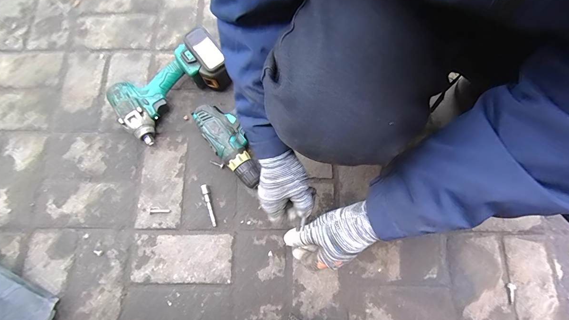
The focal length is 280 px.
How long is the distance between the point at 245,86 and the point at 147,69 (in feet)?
1.34

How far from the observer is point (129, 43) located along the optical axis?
65.2 cm

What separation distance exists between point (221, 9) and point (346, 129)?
207 millimetres

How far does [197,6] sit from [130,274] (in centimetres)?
61.6

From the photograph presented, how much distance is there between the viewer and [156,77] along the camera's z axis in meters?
0.57

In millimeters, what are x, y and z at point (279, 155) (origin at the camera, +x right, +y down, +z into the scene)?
(-7, -6, 391)

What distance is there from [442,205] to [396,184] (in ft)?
0.16

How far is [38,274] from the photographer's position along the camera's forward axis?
20.42 inches

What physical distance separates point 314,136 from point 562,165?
0.638 ft

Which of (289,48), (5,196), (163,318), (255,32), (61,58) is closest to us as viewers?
(289,48)

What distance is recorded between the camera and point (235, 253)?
0.53 metres

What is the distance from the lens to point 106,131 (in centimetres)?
60.1

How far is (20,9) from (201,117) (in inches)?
22.88

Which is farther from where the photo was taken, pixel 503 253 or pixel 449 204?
pixel 503 253

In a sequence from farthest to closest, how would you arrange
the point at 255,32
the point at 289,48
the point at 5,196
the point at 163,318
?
the point at 5,196
the point at 163,318
the point at 255,32
the point at 289,48

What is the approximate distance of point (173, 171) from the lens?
0.57 m

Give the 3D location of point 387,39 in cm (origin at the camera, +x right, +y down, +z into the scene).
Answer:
(8.4, -9.8, 22.7)

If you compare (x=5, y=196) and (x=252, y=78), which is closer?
(x=252, y=78)

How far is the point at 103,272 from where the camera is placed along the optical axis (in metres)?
0.52

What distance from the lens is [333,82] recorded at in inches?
8.51

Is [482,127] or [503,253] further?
[503,253]

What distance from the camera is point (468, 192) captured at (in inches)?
9.94

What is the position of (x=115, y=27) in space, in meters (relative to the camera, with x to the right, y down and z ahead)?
(-0.406, -0.320, 0.668)
